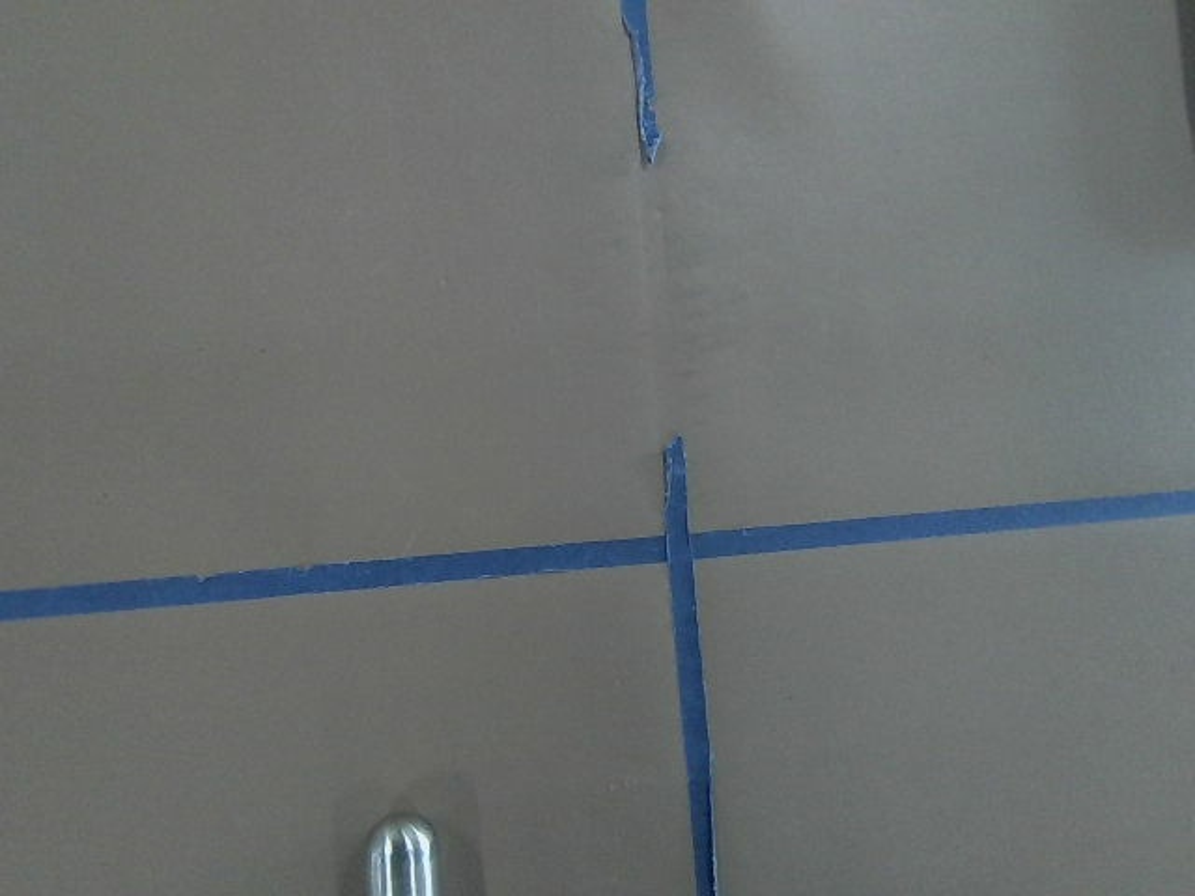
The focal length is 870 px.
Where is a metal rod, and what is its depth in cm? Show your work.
Position in the image: (404, 863)
Edges: (368, 855), (437, 855)
Size in pixels = 437 - 368 = 69 px
Actual size ≈ 2.3 cm
Depth = focal length × actual size / size in pixels = 870 × 2.3 / 69 = 29.0 cm
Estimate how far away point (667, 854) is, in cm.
31.2
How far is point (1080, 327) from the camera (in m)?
0.36
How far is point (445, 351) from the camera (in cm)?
31.5
